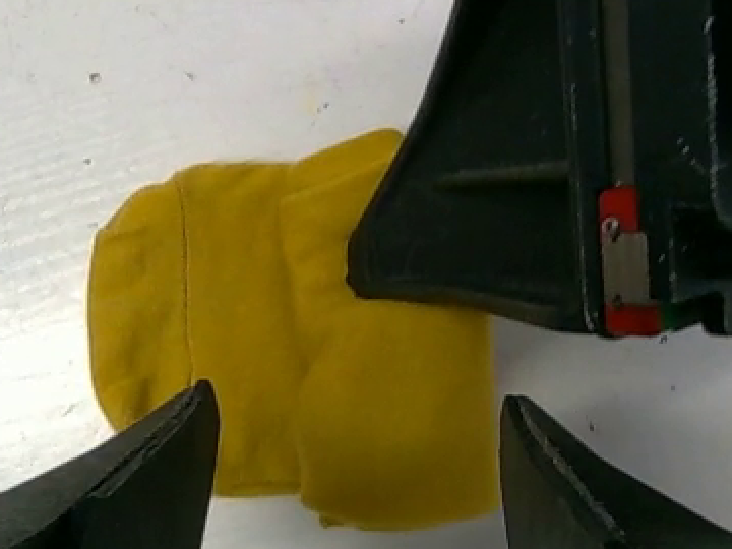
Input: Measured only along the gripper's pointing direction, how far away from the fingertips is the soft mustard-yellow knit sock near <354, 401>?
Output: about 2.1 centimetres
